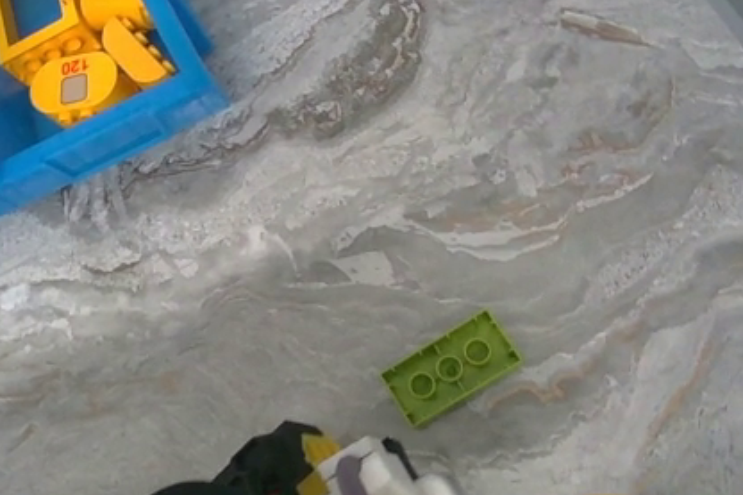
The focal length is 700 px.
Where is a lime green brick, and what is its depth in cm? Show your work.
Location: (467, 360)
Edges: (398, 403), (504, 336)
Size in pixels = sqrt((504 - 398)**2 + (403 - 336)**2) = 125 px
Actual size ~ 6.2 cm
Depth = focal length * actual size / size in pixels = 700 * 6.2 / 125 = 34.7 cm
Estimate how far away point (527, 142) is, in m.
0.383
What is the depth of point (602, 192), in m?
0.365
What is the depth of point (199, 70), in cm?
38.6
